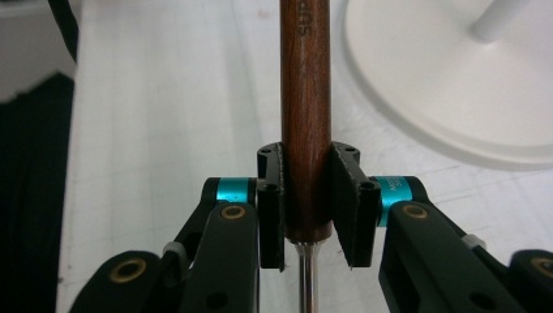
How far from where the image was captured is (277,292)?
0.481 ft

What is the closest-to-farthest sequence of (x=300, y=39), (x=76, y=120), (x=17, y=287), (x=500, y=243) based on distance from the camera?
(x=300, y=39)
(x=500, y=243)
(x=76, y=120)
(x=17, y=287)

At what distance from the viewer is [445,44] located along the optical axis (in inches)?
7.97

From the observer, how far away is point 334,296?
5.74 inches

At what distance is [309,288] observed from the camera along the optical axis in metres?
0.10

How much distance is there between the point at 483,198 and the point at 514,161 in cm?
2.8

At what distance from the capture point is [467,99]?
18.3 centimetres

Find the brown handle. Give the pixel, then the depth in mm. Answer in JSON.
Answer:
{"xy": [307, 118], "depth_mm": 86}

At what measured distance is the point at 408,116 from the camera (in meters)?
0.18

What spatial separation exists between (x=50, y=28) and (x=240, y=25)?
1405 millimetres

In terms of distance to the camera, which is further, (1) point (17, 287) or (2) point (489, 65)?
(1) point (17, 287)

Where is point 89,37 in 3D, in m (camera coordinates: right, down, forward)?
(-0.147, -0.093, 0.221)

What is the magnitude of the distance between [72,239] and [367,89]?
0.670 ft

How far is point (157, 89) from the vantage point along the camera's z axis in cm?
20.0

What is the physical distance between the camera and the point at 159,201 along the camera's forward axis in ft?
0.55

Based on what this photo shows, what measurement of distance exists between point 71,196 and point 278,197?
157mm

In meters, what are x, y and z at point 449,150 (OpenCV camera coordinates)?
(0.108, -0.003, 0.176)

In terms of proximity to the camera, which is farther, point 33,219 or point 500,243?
point 33,219
